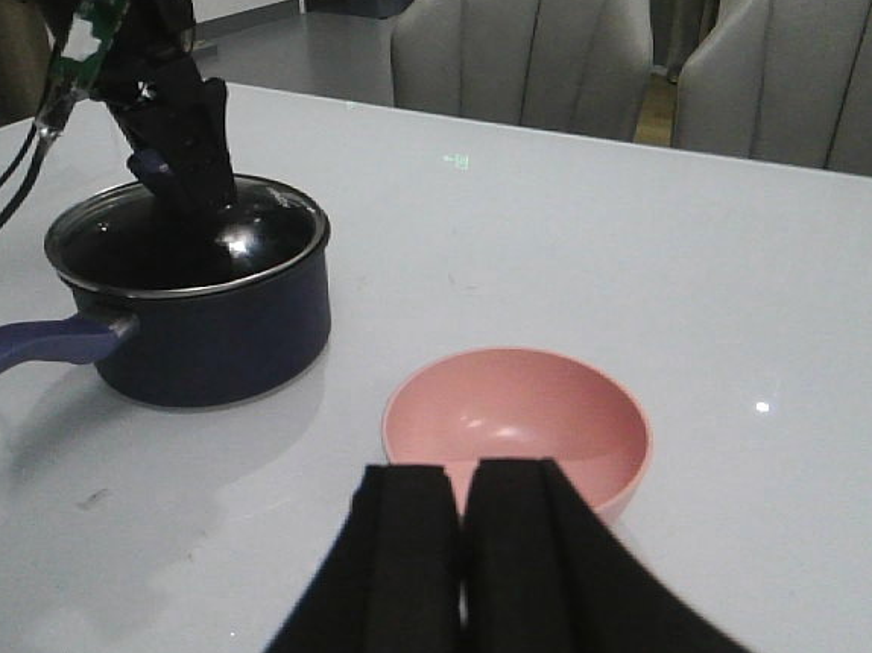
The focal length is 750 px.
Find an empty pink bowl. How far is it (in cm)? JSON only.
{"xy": [517, 415], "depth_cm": 43.7}
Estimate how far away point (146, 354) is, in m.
0.440
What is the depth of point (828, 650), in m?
0.333
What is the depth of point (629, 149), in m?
0.874
